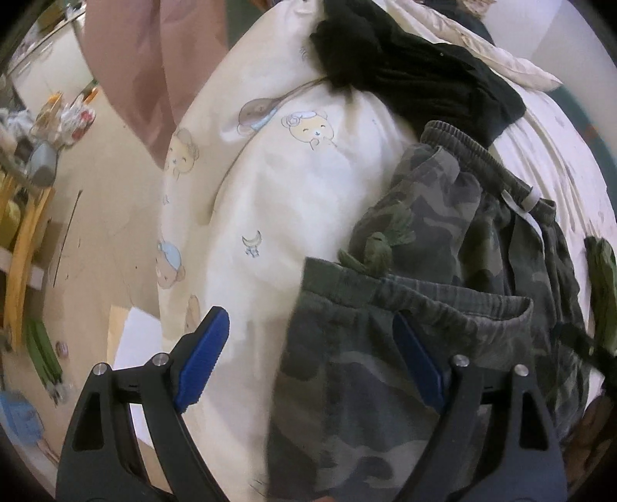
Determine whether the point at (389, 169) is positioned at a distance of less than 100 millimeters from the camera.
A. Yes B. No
B
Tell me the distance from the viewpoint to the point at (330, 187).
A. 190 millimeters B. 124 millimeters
A
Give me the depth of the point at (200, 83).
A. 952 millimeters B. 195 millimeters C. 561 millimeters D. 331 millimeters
D
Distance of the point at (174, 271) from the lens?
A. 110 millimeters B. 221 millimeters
B
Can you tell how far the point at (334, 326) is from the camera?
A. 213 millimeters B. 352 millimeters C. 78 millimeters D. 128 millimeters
D
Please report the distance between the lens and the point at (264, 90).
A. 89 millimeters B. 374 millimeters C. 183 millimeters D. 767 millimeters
C
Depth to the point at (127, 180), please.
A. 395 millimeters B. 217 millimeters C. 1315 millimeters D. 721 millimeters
D
